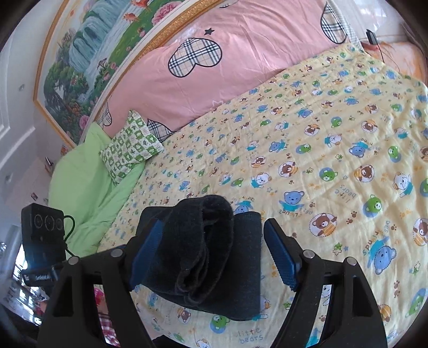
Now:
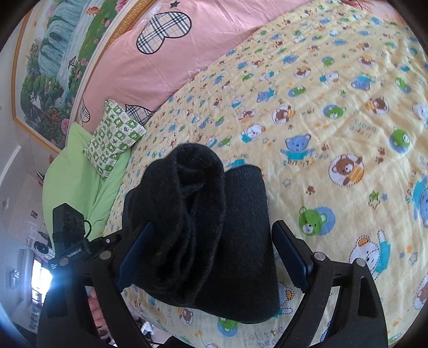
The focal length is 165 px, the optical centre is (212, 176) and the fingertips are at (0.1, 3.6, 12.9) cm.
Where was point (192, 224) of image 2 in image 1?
[206, 248]
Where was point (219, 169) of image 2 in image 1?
[230, 213]
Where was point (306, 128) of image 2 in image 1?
[302, 186]
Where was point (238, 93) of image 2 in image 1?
[254, 138]
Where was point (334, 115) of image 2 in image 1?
[327, 178]
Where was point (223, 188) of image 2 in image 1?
[232, 228]
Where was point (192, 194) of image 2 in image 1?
[208, 225]
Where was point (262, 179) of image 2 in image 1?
[260, 223]
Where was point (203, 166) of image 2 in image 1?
[218, 208]
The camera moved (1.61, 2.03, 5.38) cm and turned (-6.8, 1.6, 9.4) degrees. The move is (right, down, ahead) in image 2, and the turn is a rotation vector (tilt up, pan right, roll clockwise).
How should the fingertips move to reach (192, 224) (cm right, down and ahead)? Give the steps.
Same point in image 1: (206, 248)
Lens distortion: too large to triangulate
Depth ≈ 10.1 cm
Right of the camera = (x - centre x) × depth / focal length = (192 - 212) × 10.1 / 165 = -1.2 cm
Down from the camera = (y - centre y) × depth / focal length = (224 - 176) × 10.1 / 165 = 2.9 cm
Offset = (right, down, depth) - fingertips = (-1.2, 2.9, 10.1) - (0.1, 3.6, 12.9) = (-1.3, -0.7, -2.8) cm
Between the fingers? maybe
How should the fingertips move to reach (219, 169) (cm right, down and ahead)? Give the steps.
Same point in image 1: (230, 213)
Lens distortion: too large to triangulate
Depth ≈ 11.3 cm
Right of the camera = (x - centre x) × depth / focal length = (219 - 212) × 11.3 / 165 = 0.5 cm
Down from the camera = (y - centre y) × depth / focal length = (169 - 176) × 11.3 / 165 = -0.5 cm
Offset = (right, down, depth) - fingertips = (0.5, -0.5, 11.3) - (0.1, 3.6, 12.9) = (0.4, -4.1, -1.6) cm
Between the fingers? no
